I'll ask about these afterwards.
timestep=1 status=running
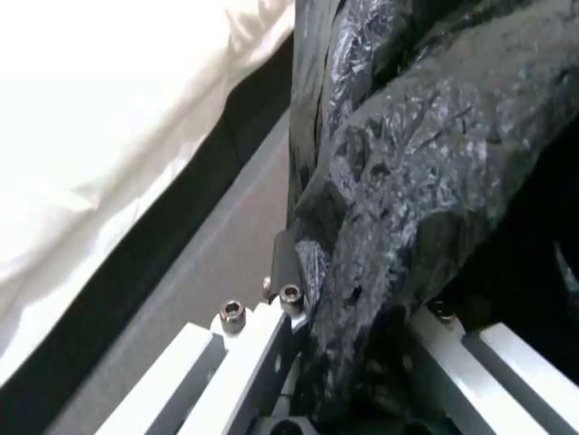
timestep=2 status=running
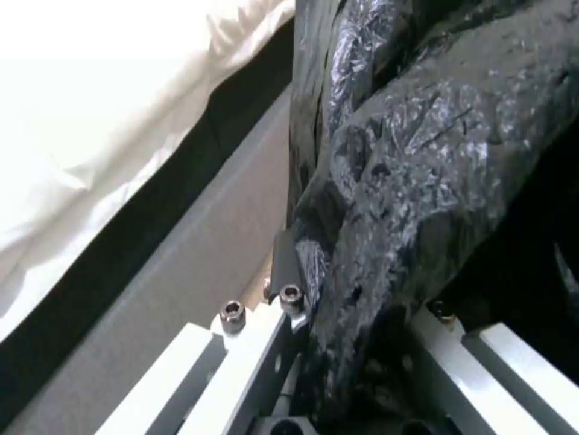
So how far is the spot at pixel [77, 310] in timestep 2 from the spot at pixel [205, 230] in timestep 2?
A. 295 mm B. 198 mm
B
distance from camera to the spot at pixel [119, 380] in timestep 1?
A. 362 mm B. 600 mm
A
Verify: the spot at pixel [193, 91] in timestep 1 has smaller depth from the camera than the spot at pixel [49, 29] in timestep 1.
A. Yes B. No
B
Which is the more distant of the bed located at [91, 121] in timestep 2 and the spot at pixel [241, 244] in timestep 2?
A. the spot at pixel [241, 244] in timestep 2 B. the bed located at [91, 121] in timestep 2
A
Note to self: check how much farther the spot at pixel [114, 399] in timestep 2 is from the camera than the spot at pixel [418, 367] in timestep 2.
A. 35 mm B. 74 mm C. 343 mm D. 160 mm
C
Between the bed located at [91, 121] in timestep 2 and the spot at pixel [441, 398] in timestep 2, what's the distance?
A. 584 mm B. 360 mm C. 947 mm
B
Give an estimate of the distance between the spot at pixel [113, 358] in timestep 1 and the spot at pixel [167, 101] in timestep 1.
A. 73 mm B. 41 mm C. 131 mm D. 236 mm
D
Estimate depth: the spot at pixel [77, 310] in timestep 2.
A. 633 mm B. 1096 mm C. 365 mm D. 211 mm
C
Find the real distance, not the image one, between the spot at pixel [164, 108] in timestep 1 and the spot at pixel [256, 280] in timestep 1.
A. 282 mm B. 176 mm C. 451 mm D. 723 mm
A
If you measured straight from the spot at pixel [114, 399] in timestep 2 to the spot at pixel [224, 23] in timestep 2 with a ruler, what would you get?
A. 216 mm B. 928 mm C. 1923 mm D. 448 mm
D
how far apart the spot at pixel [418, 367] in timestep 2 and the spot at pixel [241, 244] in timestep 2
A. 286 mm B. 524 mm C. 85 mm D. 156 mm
B
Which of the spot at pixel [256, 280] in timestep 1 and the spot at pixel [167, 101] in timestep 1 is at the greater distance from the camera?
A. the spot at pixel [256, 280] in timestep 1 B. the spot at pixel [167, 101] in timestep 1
A
